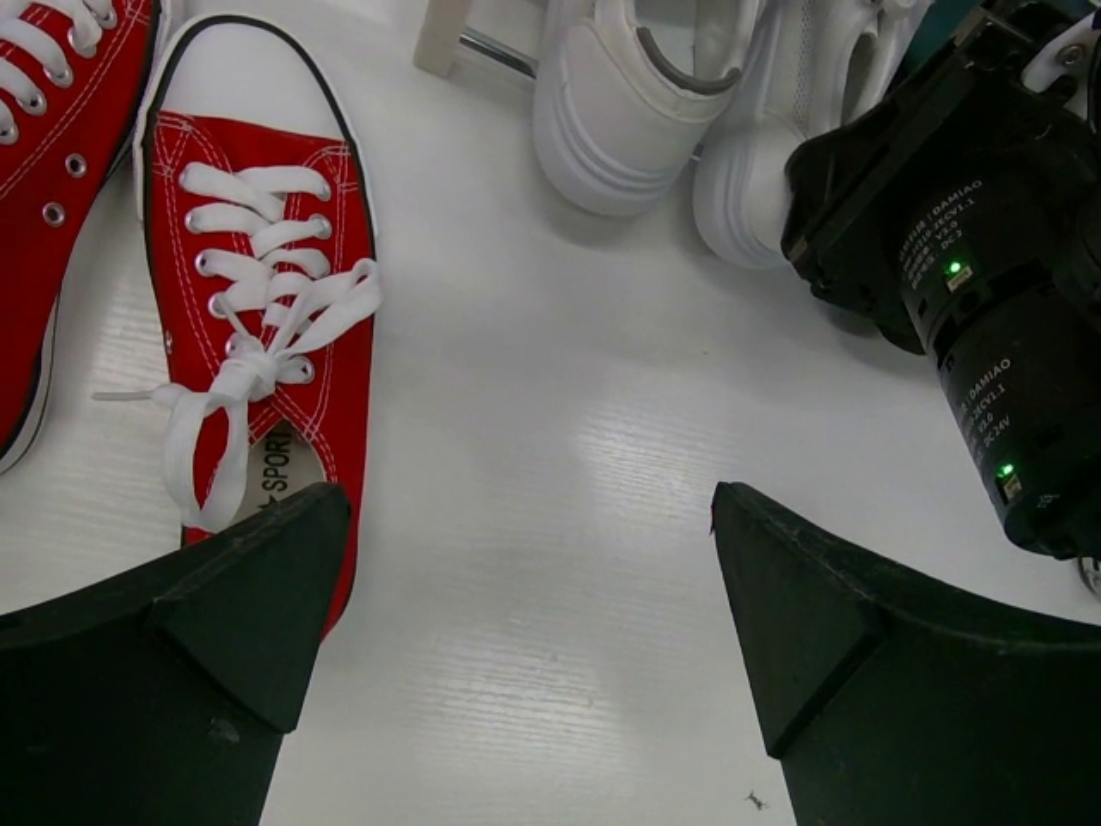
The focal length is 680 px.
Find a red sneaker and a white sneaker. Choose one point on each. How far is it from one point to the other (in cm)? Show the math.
Red sneaker: pixel (246, 155), depth ≈ 24.4 cm
White sneaker: pixel (637, 73), depth ≈ 24.0 cm
Offset in the image plane ≈ 14.5 cm
Depth offset = 24.4 - 24.0 = 0.4 cm
Straight-line distance = √(offset in the image plane² + depth offset²) = √(14.5² + 0.4²) = 14.5 cm
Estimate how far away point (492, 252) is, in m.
0.327
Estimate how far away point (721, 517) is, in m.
0.148
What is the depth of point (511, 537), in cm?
32.3
